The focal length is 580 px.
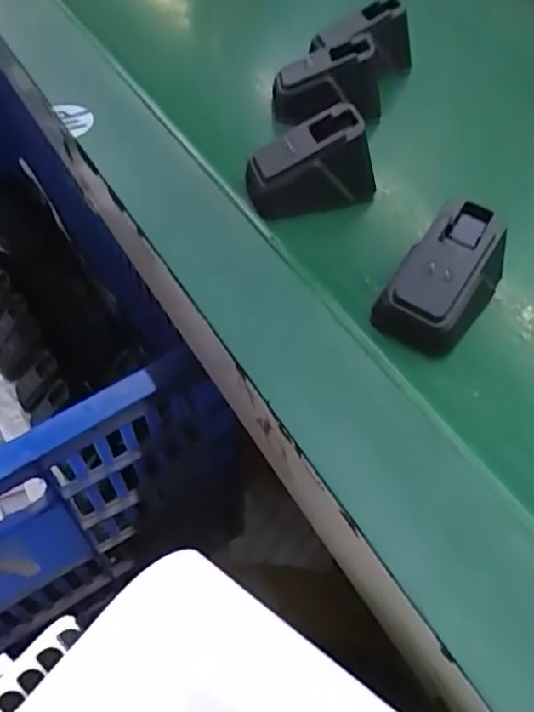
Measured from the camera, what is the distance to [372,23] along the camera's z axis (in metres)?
0.391

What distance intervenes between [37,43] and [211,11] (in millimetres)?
364

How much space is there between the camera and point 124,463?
1.387 ft

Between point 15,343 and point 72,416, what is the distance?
12.45 inches

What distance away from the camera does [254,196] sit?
1.054 feet

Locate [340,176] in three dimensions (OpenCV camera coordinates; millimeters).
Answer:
(40, -96, 314)

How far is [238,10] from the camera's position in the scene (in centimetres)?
98.9

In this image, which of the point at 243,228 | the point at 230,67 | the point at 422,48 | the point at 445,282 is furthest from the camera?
the point at 230,67

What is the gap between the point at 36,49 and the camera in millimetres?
737

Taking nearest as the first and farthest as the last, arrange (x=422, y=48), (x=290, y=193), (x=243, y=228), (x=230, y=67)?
1. (x=290, y=193)
2. (x=243, y=228)
3. (x=422, y=48)
4. (x=230, y=67)

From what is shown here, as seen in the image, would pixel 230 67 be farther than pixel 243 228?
Yes

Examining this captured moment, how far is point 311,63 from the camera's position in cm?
35.9

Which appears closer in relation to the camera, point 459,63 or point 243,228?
point 243,228

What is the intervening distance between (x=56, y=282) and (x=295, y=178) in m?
0.461

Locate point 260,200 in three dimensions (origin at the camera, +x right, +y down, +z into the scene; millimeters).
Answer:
(-3, -84, 315)

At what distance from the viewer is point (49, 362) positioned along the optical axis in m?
0.615

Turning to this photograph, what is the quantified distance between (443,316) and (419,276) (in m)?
0.021

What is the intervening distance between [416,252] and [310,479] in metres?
0.113

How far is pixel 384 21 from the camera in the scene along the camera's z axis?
39.0cm

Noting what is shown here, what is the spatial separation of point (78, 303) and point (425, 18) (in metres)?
0.480

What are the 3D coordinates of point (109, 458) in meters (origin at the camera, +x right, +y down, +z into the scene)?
(-0.113, 0.073, 0.418)

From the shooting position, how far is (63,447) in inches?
13.64

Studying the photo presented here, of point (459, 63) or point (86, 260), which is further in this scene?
point (86, 260)
